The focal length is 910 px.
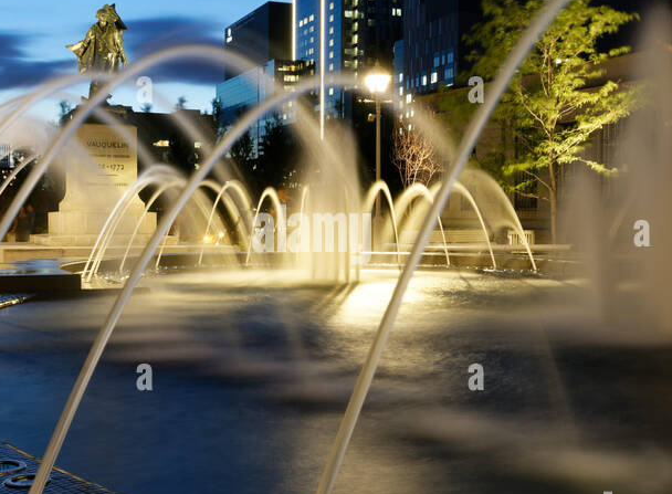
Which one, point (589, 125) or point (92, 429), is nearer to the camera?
point (92, 429)

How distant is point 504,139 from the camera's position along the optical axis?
2082 inches

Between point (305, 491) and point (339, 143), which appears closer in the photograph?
point (305, 491)

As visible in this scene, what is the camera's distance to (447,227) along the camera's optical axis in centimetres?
5892

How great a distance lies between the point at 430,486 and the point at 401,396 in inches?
122

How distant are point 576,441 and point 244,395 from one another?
3.31 m

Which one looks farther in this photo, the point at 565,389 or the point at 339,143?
the point at 339,143

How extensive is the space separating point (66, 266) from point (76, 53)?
1688 cm

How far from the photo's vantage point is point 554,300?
18723mm

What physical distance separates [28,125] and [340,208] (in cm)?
937

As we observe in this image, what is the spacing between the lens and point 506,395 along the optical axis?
8.97 m

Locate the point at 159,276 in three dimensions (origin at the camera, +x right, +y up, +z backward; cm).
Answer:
(-480, -82, -2451)

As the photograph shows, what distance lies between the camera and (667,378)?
9.79 metres

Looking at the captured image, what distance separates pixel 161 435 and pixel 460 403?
9.61 feet

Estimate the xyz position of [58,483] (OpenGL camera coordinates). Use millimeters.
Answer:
(-1776, -1511, -5683)

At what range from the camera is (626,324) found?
14.3 meters

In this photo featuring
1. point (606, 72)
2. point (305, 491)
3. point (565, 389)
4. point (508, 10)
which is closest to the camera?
point (305, 491)

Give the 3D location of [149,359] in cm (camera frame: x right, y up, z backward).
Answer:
(-229, -139, -1103)

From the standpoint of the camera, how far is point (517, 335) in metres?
13.2

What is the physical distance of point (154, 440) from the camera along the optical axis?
7.10m

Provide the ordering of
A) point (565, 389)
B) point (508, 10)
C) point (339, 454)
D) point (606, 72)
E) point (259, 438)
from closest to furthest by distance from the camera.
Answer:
point (339, 454) < point (259, 438) < point (565, 389) < point (508, 10) < point (606, 72)

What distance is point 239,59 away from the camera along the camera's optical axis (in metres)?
12.1

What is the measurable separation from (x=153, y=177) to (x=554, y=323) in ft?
68.6
